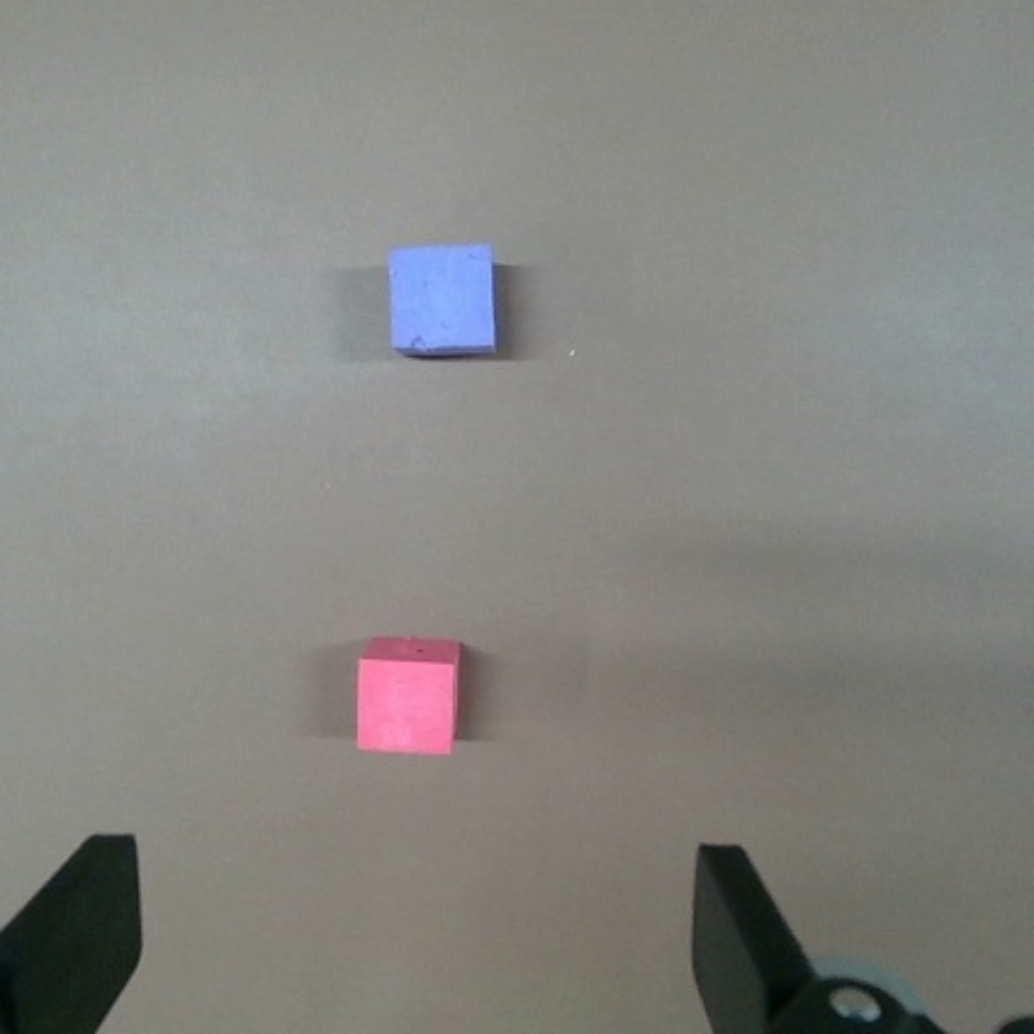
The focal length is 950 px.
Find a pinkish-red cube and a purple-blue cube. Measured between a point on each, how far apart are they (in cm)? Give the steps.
Pinkish-red cube: pixel (407, 675), depth ≈ 58.6 cm
Purple-blue cube: pixel (439, 285), depth ≈ 55.7 cm
Difference in the image plane ≈ 23.5 cm
Depth difference = 58.6 - 55.7 = 2.9 cm
Straight-line distance = sqrt(difference in the image plane^2 + depth difference^2) = sqrt(23.5^2 + 2.9^2) = 23.7 cm
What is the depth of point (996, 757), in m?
0.641
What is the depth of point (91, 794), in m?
0.665
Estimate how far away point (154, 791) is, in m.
0.664
